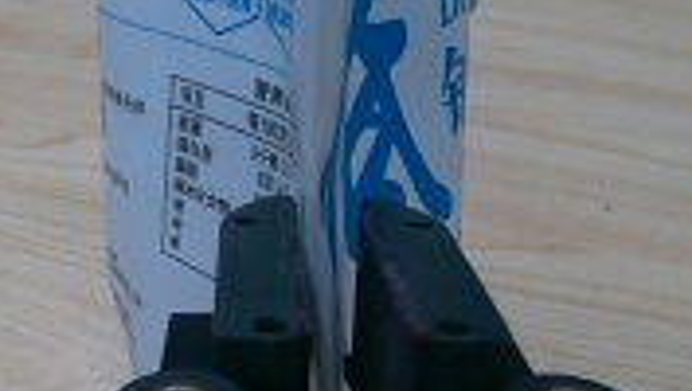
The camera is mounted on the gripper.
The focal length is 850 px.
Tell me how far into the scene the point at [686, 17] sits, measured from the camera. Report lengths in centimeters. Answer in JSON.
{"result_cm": 37.8}

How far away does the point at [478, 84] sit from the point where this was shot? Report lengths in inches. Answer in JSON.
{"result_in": 13.2}

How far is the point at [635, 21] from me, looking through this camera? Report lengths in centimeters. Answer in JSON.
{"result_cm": 37.6}

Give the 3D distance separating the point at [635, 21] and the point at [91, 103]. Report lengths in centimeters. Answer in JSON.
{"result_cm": 22.8}

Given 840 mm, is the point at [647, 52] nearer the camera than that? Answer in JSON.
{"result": true}

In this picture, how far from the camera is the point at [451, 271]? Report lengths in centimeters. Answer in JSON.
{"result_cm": 9.0}

